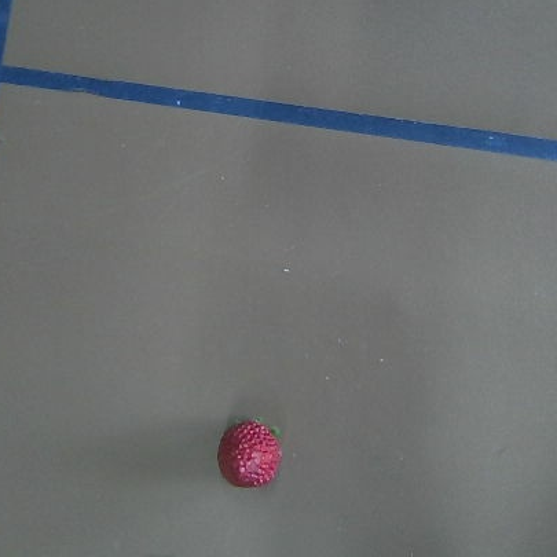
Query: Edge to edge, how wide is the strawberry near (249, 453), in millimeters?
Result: 31 millimeters
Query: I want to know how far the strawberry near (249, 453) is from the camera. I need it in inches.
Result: 12.0 inches
